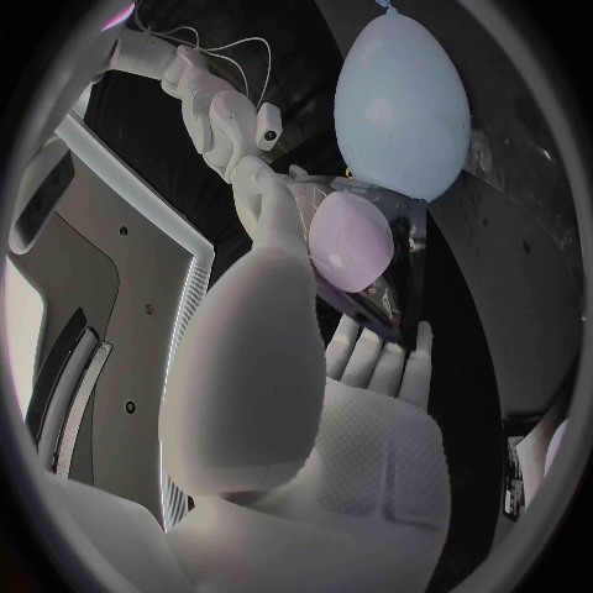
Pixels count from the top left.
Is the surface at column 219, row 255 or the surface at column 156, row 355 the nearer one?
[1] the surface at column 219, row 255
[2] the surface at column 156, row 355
2
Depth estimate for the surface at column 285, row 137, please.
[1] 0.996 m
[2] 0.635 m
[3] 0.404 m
1
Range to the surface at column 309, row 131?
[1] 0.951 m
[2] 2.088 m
1
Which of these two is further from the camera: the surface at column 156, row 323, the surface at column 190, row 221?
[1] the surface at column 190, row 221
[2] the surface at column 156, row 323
1
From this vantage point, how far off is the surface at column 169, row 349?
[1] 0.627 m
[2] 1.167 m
2
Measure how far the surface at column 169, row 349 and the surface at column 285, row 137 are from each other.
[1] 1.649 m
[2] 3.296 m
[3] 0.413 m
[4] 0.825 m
1
